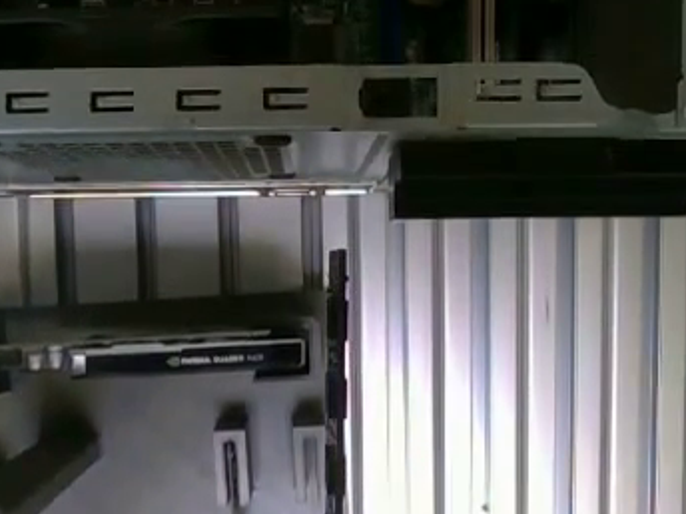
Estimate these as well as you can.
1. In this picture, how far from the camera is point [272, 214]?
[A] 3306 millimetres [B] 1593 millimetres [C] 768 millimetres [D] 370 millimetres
[D]
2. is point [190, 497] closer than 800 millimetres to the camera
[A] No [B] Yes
[B]
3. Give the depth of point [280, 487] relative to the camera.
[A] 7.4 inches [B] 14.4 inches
[B]
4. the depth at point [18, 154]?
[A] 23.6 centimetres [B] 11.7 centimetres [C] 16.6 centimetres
[A]
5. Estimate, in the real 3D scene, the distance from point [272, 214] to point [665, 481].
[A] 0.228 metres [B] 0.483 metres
[A]
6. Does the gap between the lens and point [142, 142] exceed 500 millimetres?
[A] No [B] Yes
[A]
